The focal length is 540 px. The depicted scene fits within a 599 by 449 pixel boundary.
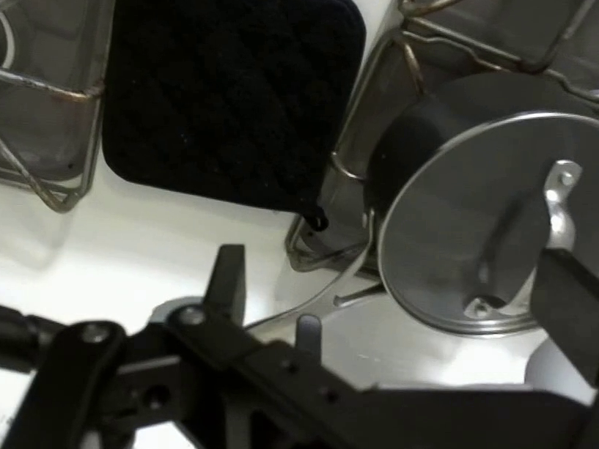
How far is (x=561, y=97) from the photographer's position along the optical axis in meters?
0.318

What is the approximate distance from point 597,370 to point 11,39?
0.409 metres

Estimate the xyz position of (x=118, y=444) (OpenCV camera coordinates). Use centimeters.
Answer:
(-3.7, 4.5, 10.9)

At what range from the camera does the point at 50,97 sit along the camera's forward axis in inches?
15.90

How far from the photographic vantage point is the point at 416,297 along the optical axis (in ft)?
1.232

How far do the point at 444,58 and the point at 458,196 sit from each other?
0.418 feet

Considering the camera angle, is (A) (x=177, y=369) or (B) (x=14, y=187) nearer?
(A) (x=177, y=369)

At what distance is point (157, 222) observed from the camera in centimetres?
45.6

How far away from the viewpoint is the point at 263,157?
0.413 meters

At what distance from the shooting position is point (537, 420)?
9.1 centimetres

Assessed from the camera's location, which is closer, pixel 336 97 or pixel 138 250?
pixel 336 97

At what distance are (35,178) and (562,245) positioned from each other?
0.370 metres

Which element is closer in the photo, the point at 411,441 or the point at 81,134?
the point at 411,441

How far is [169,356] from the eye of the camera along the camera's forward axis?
111 mm

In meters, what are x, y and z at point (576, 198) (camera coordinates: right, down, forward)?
(0.175, -0.017, 0.344)

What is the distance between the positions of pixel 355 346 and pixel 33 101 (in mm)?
372

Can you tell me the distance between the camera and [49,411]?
87 millimetres

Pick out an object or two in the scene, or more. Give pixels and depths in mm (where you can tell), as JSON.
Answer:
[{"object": "dark grey pot", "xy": [408, 136], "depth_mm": 340}, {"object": "clear glass lid", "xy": [455, 199]}]
